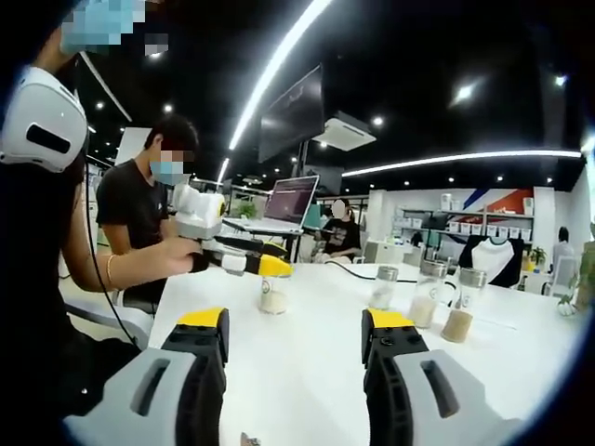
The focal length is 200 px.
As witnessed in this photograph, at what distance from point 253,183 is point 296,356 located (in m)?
5.447

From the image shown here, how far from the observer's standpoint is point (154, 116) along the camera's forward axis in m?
3.157

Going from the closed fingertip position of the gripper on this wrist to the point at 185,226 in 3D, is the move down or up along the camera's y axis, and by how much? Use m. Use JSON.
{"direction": "up", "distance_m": 0.051}

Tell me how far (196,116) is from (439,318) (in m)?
4.604

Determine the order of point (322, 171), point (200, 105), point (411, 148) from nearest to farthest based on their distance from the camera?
point (322, 171), point (200, 105), point (411, 148)

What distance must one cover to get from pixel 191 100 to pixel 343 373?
4101 mm

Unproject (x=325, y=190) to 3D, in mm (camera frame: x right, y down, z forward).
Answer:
(335, -346, 2090)

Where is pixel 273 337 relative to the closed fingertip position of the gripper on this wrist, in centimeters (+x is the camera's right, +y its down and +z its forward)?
(-3.9, 9.6, 9.9)

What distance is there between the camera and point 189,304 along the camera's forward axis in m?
0.262

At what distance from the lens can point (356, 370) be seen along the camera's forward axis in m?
0.168

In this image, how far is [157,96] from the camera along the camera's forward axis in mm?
2446

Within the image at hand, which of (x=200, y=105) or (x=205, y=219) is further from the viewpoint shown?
(x=200, y=105)

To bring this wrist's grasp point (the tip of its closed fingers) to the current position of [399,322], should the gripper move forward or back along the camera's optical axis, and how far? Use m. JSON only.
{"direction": "back", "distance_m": 0.045}

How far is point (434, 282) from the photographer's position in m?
0.261

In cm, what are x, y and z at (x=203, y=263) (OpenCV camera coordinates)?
(-14.0, 6.2, 27.3)

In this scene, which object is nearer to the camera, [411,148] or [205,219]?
[205,219]

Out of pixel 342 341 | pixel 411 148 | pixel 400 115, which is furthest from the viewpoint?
pixel 411 148

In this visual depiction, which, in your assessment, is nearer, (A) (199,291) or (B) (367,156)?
(A) (199,291)

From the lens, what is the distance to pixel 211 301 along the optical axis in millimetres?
295

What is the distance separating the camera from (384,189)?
224.15 inches

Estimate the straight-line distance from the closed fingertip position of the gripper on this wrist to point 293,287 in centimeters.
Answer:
33.9

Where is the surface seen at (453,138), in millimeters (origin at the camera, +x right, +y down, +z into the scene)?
(2955, -1570, 2521)

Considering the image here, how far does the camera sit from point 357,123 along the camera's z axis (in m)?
2.784

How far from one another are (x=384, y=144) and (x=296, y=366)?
4405mm

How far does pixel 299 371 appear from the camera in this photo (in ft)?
0.540

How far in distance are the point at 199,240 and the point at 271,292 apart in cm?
13.3

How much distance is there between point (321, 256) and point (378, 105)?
8.076ft
